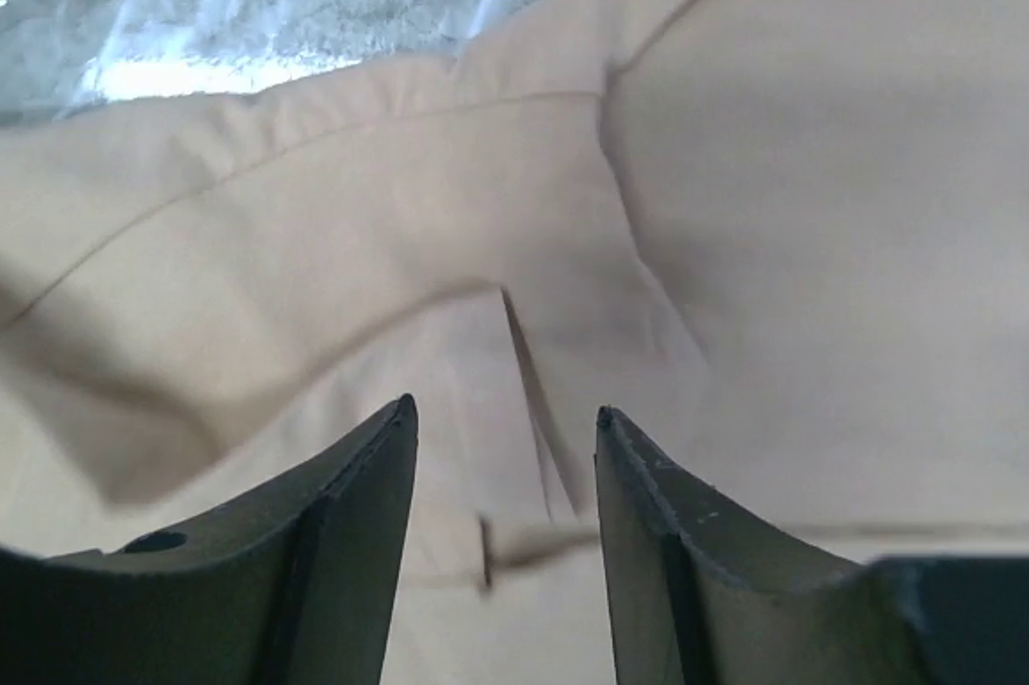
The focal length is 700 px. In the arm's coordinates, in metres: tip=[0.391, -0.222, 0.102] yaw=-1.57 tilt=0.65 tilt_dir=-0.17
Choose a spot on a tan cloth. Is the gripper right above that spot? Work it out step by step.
Tan cloth: at (759, 191)
Going straight down, the gripper lands at: (485, 331)
Gap right in the image ~ 0.087 m
Gap up in the image ~ 0.045 m
Image right, in the arm's axes = (cos(yaw), sin(yaw)) = (cos(-1.57), sin(-1.57)) = (0.001, -1.000)
Image up, in the arm's axes = (-sin(yaw), cos(yaw)) = (1.000, 0.001)
Move = gap right * image right + gap up * image up = 0.087 * (0.001, -1.000) + 0.045 * (1.000, 0.001) = (0.045, -0.087) m
Target = tip + move = (0.391, -0.222) + (0.045, -0.087) = (0.436, -0.309) m
Length of the move = sqrt(0.045**2 + (-0.087)**2) = 0.098 m
Lined up (within 0.02 m)? 0.098 >= 0.02, so no
